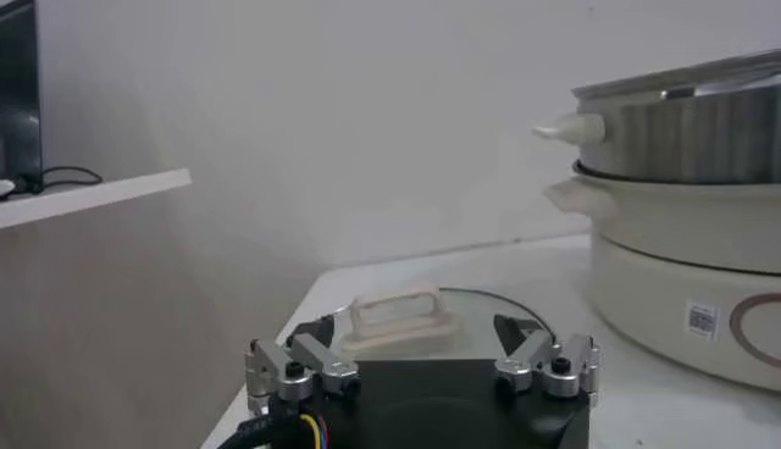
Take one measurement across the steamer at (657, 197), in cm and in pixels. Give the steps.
Real span ≈ 21.1 cm
Opposite edges: (657, 72), (657, 353)
Span in pixels = 353 - 72 = 281 px
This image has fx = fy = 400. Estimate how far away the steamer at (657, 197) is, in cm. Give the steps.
Distance from the camera = focal length · real span / span in pixels = 400 · 21.1 / 281 = 30.0 cm
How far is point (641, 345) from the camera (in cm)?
34.3
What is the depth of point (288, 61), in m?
0.603
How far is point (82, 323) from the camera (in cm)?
75.5
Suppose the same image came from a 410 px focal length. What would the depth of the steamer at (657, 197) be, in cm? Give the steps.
Distance from the camera = focal length · real span / span in pixels = 410 · 21.1 / 281 = 30.8 cm
